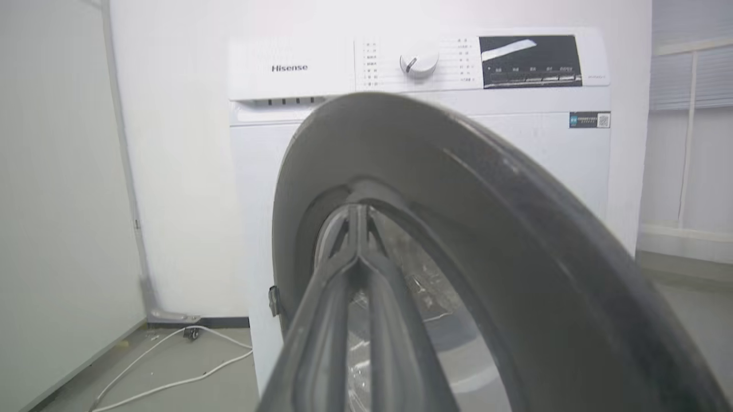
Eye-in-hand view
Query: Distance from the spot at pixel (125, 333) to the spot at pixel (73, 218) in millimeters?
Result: Around 463 millimeters, point to point.
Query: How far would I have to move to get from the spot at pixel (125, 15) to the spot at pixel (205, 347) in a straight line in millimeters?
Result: Somewhere around 1246 millimeters.
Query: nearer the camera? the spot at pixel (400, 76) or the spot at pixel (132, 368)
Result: The spot at pixel (400, 76), it seems.
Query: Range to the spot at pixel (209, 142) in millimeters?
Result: 1026 millimeters, roughly.
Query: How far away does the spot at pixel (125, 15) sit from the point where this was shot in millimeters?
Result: Looks like 963 millimeters.
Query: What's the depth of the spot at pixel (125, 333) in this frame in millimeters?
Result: 999 millimeters.
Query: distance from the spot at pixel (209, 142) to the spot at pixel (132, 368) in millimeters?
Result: The distance is about 832 millimeters.
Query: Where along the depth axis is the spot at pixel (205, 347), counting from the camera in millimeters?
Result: Its depth is about 1028 millimeters.
